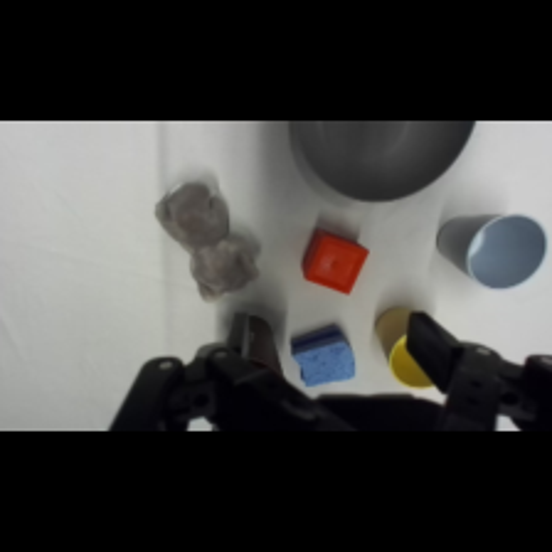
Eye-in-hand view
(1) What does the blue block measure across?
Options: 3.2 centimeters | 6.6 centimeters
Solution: 6.6 centimeters
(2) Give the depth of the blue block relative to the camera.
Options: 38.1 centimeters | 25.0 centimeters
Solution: 38.1 centimeters
